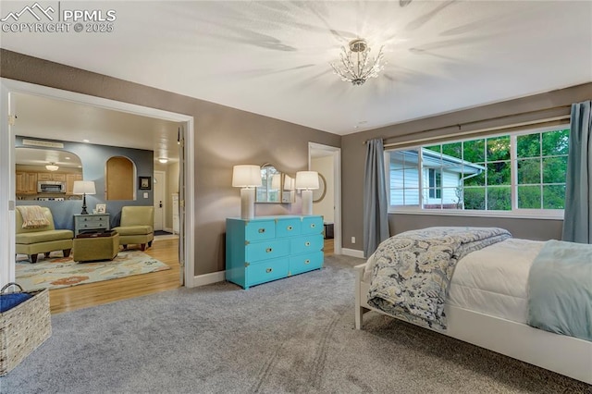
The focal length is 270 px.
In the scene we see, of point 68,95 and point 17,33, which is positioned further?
point 68,95

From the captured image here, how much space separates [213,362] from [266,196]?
262cm

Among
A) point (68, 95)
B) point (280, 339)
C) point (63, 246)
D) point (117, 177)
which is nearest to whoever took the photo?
point (280, 339)

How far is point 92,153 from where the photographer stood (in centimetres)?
595

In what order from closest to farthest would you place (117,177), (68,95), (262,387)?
(262,387), (68,95), (117,177)

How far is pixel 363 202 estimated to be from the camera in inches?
195

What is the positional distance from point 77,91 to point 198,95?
1.19m

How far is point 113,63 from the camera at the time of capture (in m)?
2.51

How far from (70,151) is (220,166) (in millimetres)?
4344

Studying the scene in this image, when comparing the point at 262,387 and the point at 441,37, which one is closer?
the point at 262,387

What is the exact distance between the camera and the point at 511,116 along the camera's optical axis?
344cm

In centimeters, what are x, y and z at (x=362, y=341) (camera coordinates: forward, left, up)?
(203, -50, -110)

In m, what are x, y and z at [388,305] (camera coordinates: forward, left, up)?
(1.96, -0.67, -0.79)

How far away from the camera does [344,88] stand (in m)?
3.10

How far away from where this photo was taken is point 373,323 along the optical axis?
2350mm

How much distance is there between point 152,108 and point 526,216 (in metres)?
4.71

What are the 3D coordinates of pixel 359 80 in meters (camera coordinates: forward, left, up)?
(2.31, -0.55, 1.01)

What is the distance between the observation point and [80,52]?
2332 mm

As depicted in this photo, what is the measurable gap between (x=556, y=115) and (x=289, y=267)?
12.2 feet

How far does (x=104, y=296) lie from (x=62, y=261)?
2590mm

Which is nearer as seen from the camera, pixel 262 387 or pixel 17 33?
pixel 262 387

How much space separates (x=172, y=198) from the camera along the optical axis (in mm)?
8742

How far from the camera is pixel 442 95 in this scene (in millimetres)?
3322
